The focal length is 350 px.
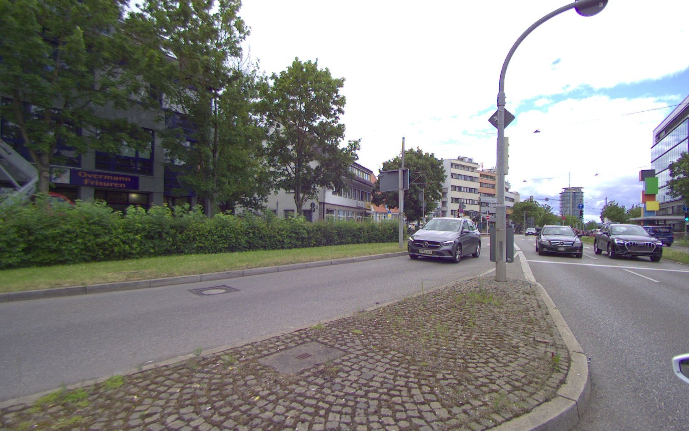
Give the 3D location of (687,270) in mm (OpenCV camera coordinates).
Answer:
(10942, 1617, 11366)

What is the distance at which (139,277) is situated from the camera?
6996mm

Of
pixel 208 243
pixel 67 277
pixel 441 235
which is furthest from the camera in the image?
pixel 208 243

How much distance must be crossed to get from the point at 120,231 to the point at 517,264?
41.1 ft

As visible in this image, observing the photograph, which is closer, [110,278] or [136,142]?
[110,278]

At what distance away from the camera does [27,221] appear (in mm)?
9055

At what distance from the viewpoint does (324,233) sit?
62.3ft

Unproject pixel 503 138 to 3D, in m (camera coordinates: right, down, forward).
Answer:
(3.57, -1.76, 8.06)

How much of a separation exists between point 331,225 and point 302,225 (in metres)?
2.22

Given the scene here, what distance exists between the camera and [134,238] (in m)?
11.0

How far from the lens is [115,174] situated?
65.6 feet

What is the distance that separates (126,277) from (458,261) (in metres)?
9.53

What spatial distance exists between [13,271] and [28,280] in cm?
173

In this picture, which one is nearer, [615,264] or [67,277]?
[67,277]

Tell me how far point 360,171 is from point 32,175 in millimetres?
36771

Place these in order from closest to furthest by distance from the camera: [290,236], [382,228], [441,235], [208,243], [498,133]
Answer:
1. [498,133]
2. [441,235]
3. [208,243]
4. [290,236]
5. [382,228]

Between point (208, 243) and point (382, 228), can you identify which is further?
point (382, 228)

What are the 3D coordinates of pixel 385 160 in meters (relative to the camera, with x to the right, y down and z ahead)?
(4.51, -6.49, 41.29)

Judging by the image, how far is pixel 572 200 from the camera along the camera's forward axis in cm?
4077

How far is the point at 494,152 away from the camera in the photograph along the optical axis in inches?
320

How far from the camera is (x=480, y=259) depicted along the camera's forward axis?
12487mm

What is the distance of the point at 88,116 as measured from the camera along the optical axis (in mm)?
15227

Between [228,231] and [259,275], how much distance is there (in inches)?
247
